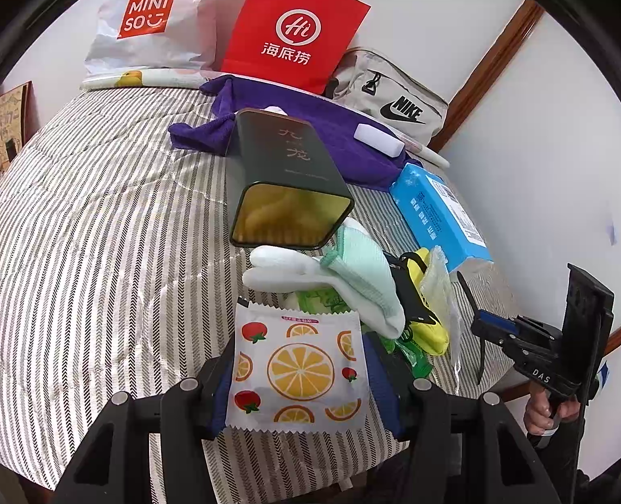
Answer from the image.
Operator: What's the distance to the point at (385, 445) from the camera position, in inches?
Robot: 5.2in
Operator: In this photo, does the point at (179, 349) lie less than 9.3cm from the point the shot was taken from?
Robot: no
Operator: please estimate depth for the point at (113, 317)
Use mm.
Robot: 110mm
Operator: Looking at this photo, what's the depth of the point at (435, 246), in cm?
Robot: 24.5cm
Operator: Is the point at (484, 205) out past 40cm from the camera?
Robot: yes
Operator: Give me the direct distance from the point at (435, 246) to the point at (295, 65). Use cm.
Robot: 43.4cm
